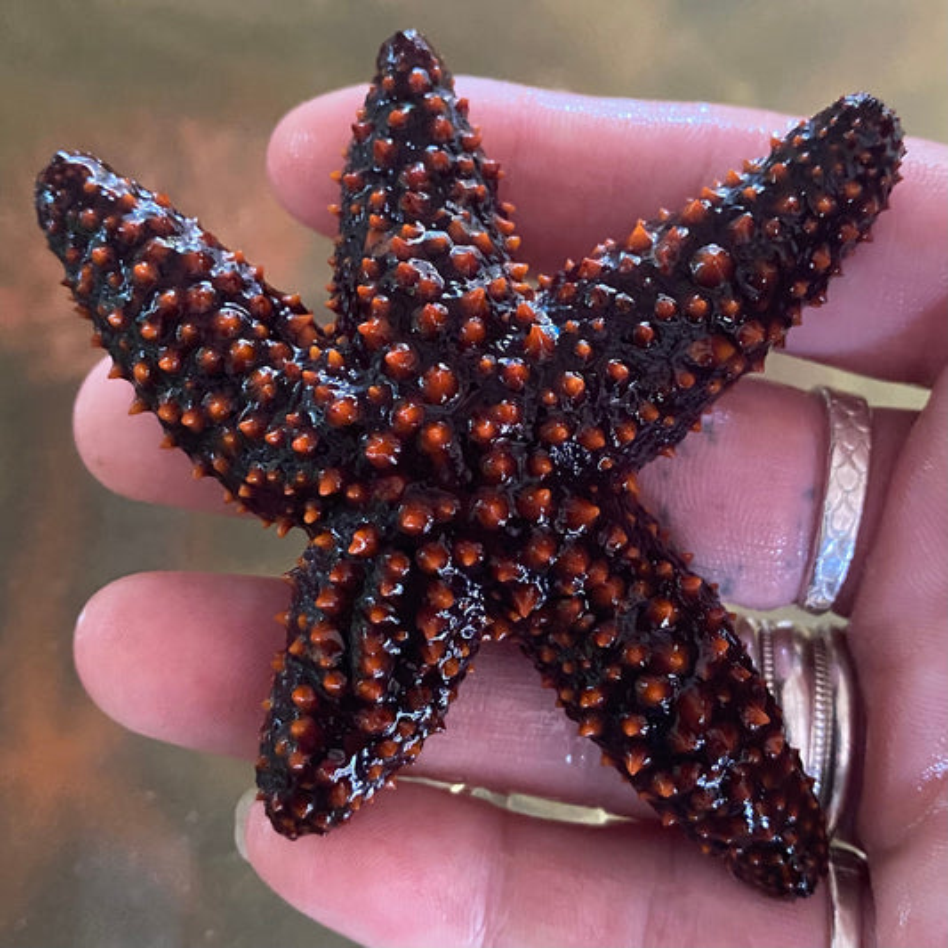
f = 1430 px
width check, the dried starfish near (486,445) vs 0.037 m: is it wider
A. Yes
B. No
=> A
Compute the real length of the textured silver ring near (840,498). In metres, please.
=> 0.020 m
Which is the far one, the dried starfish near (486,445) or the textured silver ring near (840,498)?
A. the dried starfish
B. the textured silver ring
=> B
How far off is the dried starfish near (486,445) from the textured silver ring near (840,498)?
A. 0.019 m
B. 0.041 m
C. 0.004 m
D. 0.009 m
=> B
